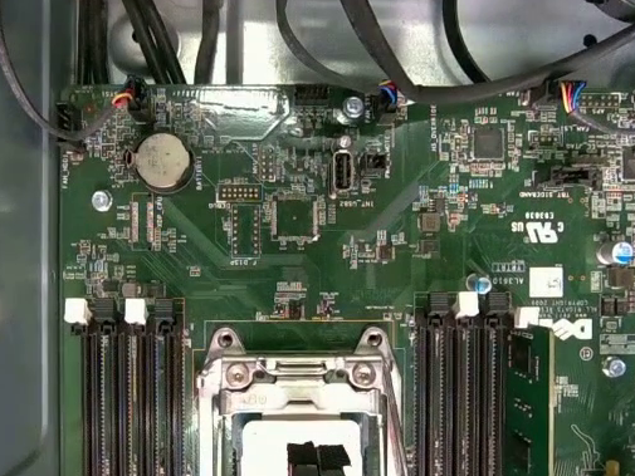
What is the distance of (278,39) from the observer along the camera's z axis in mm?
207

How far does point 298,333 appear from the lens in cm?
18.6

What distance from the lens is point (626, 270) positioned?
7.59 inches

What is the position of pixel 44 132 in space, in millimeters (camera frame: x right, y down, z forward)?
(-99, -38, 176)

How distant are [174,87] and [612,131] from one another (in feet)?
0.526

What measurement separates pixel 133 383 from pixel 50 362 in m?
0.031

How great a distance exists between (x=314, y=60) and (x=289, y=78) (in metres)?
0.013

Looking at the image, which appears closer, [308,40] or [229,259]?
[229,259]

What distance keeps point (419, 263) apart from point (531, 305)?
0.152 ft

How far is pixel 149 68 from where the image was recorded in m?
0.203

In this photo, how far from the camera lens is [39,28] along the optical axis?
174mm

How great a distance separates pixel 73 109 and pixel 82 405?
0.108 m

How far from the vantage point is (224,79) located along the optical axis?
0.671 feet

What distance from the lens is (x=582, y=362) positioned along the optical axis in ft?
0.636

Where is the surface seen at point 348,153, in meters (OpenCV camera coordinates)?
(0.011, -0.029, 0.179)

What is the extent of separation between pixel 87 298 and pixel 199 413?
2.38 inches

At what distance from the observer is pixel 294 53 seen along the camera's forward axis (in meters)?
0.207

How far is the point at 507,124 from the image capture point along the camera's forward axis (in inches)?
7.79

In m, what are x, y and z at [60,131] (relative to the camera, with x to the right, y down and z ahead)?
(-0.086, -0.036, 0.164)

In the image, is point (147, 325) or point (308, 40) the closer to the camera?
point (147, 325)

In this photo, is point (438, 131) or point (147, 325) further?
point (438, 131)
